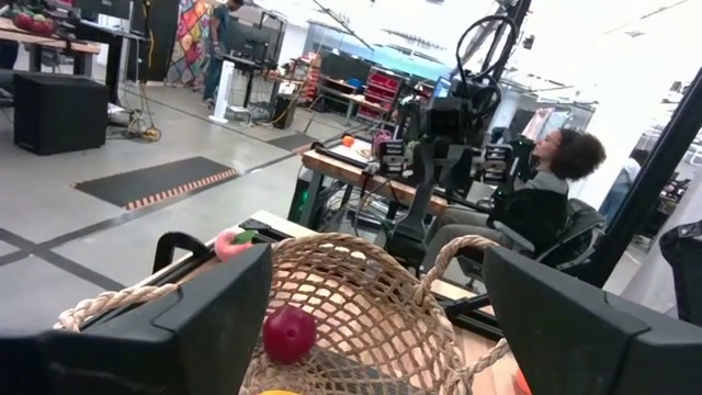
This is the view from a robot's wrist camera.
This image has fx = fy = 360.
**Question:** My camera shows the dark red fruit at [287, 331]; should I move up or down in this frame to point straight at it?
**Answer:** Down

**Question:** Is the gripper currently to the right of the dark red fruit at [287, 331], so that it must move left? Answer yes or no.
**Answer:** Yes

**Question:** Along the approach direction, how far is the dark red fruit at [287, 331] past the fingertips?
**Answer:** 30.8 centimetres

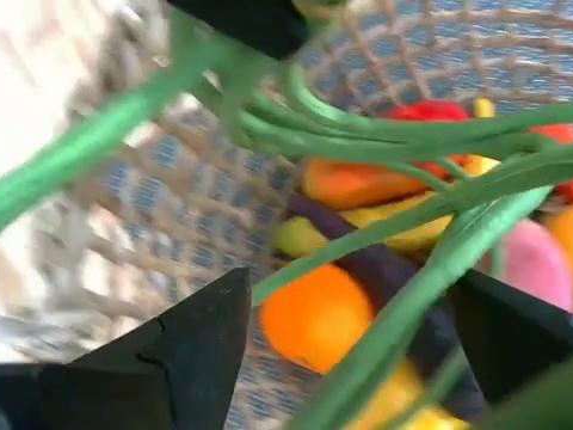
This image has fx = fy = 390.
**Question:** My camera shows the dark eggplant at [388, 281]; should I move up or down in this frame to point straight at it?
**Answer:** Down

**Question:** Is the gripper currently to the right of the dark eggplant at [388, 281], so that it must move left? Answer yes or no.
**Answer:** No

**Question:** Along the approach direction, how far is the dark eggplant at [388, 281] past the fingertips?
**Answer:** 9.7 centimetres

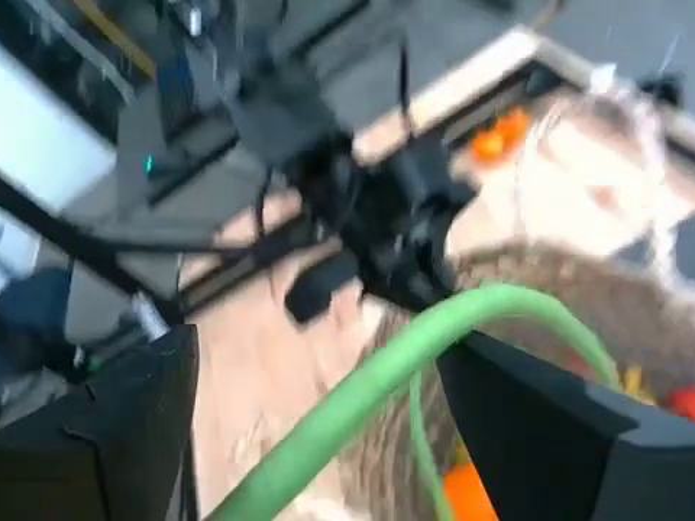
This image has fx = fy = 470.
**Question:** Is the gripper currently to the right of the long green stalk at [416, 355], so that it must move left? Answer yes or no.
**Answer:** No

